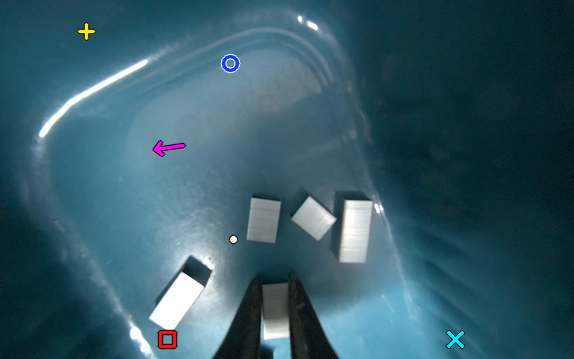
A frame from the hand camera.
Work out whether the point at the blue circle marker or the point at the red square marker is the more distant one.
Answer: the point at the red square marker
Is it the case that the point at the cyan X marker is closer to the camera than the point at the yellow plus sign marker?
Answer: no
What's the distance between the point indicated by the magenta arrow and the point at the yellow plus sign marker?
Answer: 3.8 cm
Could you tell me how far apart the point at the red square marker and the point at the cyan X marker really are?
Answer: 13.5 cm
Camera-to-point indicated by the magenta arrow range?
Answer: 8.1 cm
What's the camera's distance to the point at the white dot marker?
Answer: 8.9 cm
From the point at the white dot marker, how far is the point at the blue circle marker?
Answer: 6.8 cm
